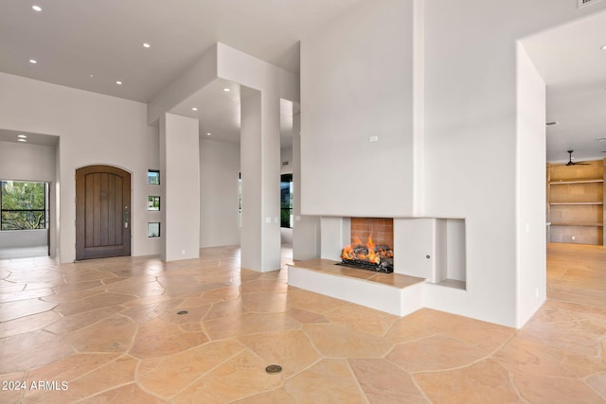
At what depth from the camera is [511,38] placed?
148 inches

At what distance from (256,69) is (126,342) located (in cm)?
555

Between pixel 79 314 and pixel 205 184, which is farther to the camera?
pixel 205 184

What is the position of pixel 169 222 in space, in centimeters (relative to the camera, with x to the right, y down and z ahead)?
(-354, 55, 846)

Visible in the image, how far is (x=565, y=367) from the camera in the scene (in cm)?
282

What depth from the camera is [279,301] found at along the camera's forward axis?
4.80m

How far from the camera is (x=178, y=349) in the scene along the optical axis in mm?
3205

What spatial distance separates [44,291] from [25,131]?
15.4 feet

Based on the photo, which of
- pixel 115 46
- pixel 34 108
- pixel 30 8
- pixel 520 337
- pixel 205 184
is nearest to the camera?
pixel 520 337

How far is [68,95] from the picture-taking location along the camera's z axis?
834 centimetres

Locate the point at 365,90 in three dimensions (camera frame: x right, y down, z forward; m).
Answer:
(0.95, -1.70, 4.89)

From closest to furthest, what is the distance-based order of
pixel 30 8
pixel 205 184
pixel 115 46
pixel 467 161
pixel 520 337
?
pixel 520 337 < pixel 467 161 < pixel 30 8 < pixel 115 46 < pixel 205 184

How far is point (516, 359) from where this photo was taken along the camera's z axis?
9.75ft

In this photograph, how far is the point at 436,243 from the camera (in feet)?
15.0

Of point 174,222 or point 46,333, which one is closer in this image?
point 46,333

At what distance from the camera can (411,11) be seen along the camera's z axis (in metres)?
4.36

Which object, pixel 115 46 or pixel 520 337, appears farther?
pixel 115 46

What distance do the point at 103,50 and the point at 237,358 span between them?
6658 millimetres

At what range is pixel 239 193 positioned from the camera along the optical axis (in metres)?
12.4

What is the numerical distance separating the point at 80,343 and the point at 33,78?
756 centimetres

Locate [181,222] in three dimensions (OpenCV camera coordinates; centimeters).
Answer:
(-332, 57, 873)

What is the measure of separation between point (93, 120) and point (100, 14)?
4232 millimetres

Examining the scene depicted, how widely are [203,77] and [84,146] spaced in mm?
4374
